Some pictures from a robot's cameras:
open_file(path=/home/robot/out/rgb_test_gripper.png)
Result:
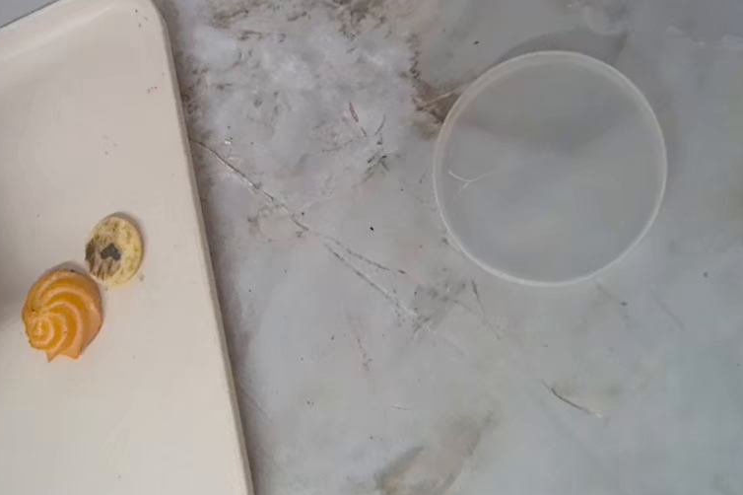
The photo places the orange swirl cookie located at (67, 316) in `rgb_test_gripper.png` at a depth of 31cm.
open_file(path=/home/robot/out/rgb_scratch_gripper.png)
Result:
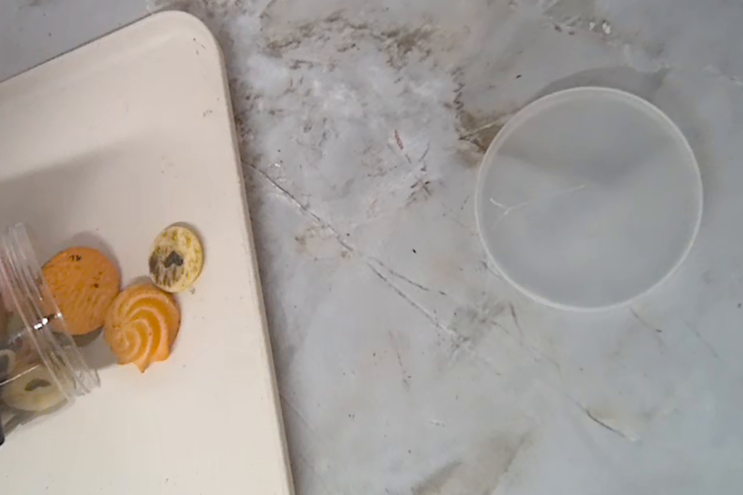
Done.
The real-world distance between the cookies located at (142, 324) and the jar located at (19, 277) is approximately 6cm.
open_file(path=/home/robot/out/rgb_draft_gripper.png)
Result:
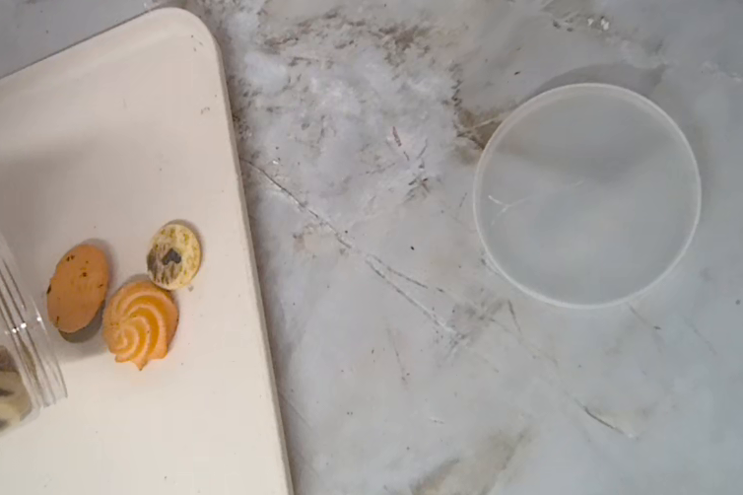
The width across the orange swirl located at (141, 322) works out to 3cm.
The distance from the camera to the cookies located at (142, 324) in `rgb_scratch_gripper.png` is 32cm.
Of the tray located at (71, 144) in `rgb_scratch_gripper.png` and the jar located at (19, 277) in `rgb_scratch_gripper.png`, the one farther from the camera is the tray.
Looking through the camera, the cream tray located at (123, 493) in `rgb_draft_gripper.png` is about 33cm away.
